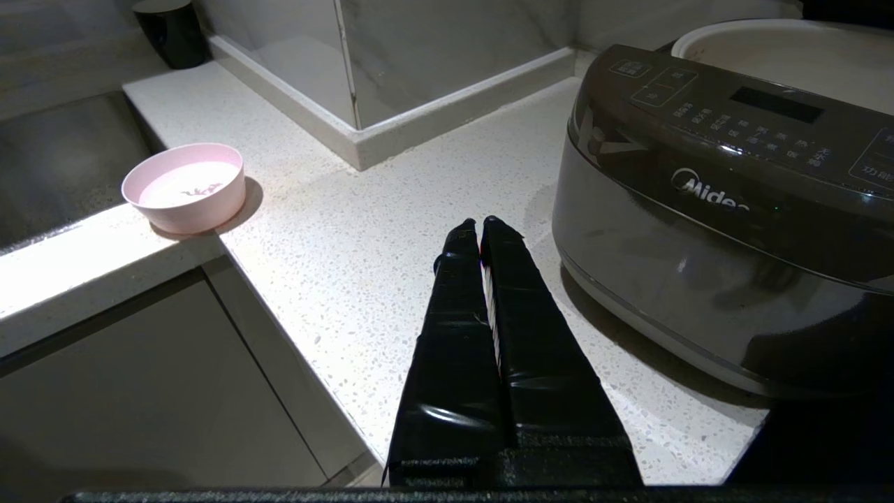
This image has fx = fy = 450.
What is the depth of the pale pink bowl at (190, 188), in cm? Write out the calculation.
Real size ≈ 12.0 cm
Opposite edges: (133, 204), (244, 174)
Size in the image = √((244 - 133)² + (204 - 174)²) = 115 px
Depth = focal length × real size / size in the image = 450 × 12.0 / 115 = 47.0 cm
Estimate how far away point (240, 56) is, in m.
0.695
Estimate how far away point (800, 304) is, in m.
0.223
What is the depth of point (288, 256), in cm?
43.6
